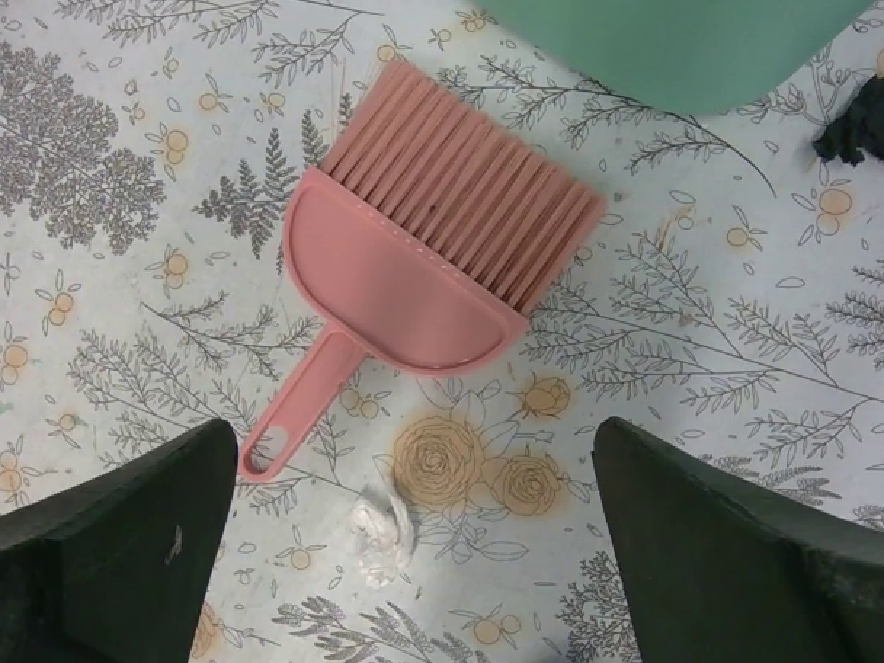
What's the approach-axis offset to the pink brush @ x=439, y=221 from the fingertips? Report lengths in centimetres. Answer in a sentence. The remaining forward travel before the fingers are even with the pink brush is 14.3 centimeters.
The pink brush, left or right of the fingertips, and how much? Report lengths in centimetres. Answer in a sentence. The lateral move that lines the hand up with the pink brush is 1.1 centimeters right.
